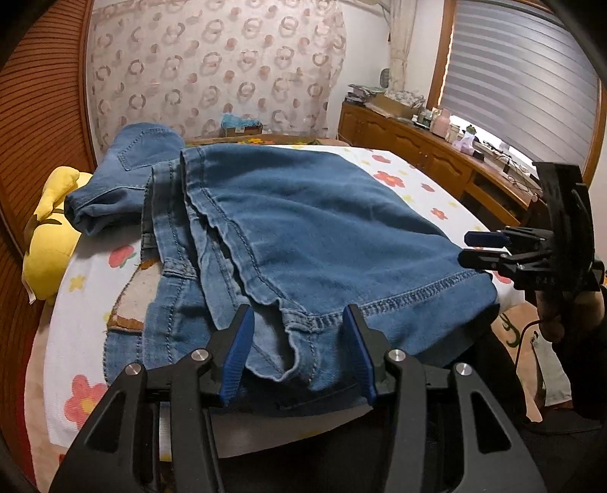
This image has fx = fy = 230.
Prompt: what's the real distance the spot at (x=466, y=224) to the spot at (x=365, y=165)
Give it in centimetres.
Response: Around 23.4 centimetres.

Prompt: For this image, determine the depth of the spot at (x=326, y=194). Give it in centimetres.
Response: Around 20.7 centimetres.

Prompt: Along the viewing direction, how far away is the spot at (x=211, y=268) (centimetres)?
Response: Around 13.7 centimetres.

